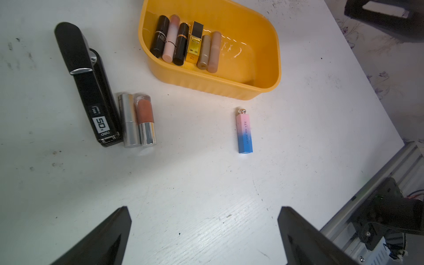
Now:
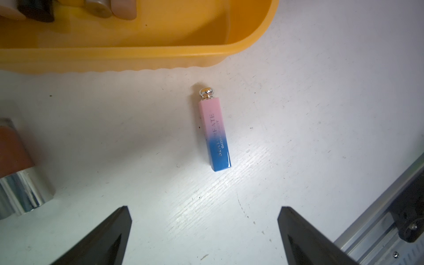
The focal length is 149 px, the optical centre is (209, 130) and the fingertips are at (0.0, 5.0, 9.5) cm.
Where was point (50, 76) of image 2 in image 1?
[171, 86]
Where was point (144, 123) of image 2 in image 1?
[207, 119]
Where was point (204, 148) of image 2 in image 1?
[236, 142]
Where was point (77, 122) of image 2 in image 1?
[176, 110]
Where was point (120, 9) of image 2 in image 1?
[211, 67]
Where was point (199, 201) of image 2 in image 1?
[230, 173]
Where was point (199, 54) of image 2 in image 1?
[245, 87]
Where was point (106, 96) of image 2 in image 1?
[192, 102]
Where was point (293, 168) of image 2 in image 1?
[285, 169]
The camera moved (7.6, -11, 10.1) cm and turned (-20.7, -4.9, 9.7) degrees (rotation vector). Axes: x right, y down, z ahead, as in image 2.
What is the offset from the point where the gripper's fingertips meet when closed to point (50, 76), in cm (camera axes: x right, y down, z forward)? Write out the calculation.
Match in image 1: (171, 86)
Lens distortion: small
Without the rotation = (171, 86) rotated by (20.7, 4.9, -9.7) degrees = (166, 27)
Shift in x = 166 − 50 = 116 px
Pixels from centre = 166 − 209 = -43 px
Depth = (focal length × move right − pixels from centre × move ahead) / shift = (149 × 7.6 − (-43) × 10.1) / 116 = (1132.4 − (-434.3)) / 116 = 1566.7 / 116 = 13.5 cm
Right of the camera ≈ -14.4 cm
Down from the camera ≈ -4.6 cm
Offset = (right, down, depth) − fingertips = (-14.4, -4.6, 13.5) − (0.0, 5.0, 9.5) = (-14.4, -9.6, 4.0) cm
Between the fingers? no
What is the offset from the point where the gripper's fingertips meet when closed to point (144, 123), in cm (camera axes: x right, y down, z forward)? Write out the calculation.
Match in image 1: (207, 119)
Lens distortion: small
Without the rotation = (207, 119) rotated by (20.7, 4.9, -9.7) degrees = (213, 60)
Shift in x = 213 − 144 = 69 px
Pixels from centre = 213 − 209 = 4 px
Depth = (focal length × move right − pixels from centre × move ahead) / shift = (149 × 7.6 − 4 × 10.1) / 69 = (1132.4 − 40.4) / 69 = 1092 / 69 = 15.8 cm
Right of the camera = (x − centre x) × depth / focal length = (144 − 209) × 15.8 / 149 = -6.9 cm
Down from the camera = (y − centre y) × depth / focal length = (123 − 130) × 15.8 / 149 = -0.7 cm
Offset = (right, down, depth) − fingertips = (-6.9, -0.7, 15.8) − (0.0, 5.0, 9.5) = (-6.9, -5.7, 6.3) cm
Between the fingers? no
